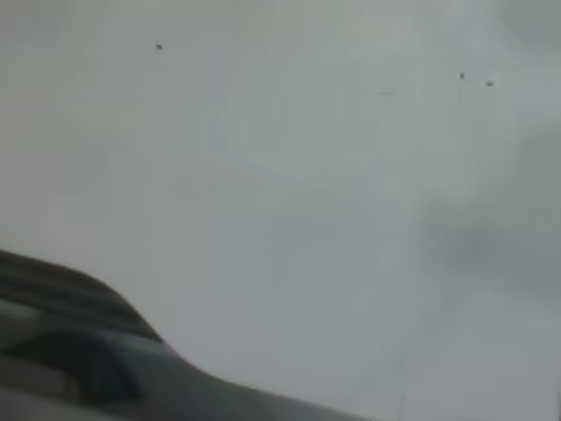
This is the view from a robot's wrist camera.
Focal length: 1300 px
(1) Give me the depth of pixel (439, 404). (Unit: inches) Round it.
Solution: Somewhere near 18 inches.
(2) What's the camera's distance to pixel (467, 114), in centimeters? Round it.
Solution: Depth: 45 centimeters.
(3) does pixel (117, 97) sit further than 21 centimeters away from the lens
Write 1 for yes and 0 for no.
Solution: 1
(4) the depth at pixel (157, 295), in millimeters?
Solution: Its depth is about 477 millimeters.
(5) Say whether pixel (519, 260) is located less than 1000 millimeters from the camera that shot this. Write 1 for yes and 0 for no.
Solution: 1
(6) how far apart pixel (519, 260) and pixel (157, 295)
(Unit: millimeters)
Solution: I get 130 millimeters.
